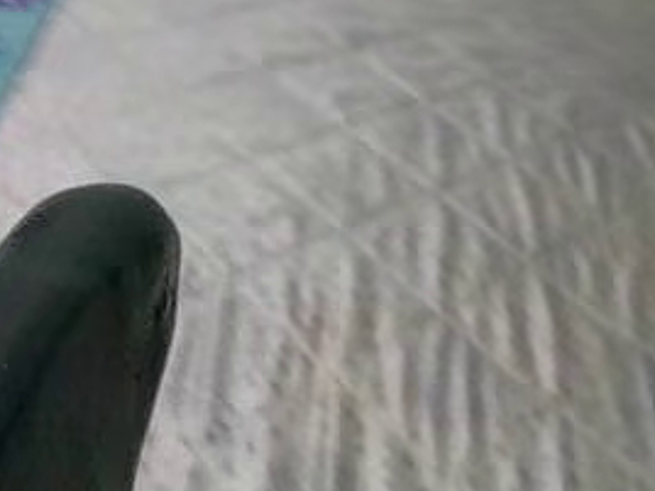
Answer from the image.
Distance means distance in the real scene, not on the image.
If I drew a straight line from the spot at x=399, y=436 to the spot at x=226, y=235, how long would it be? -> about 0.183 m
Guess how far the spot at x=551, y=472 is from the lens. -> about 0.568 m
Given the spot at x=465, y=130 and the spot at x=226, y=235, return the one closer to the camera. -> the spot at x=226, y=235
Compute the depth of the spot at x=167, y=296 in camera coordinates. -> about 0.104 m
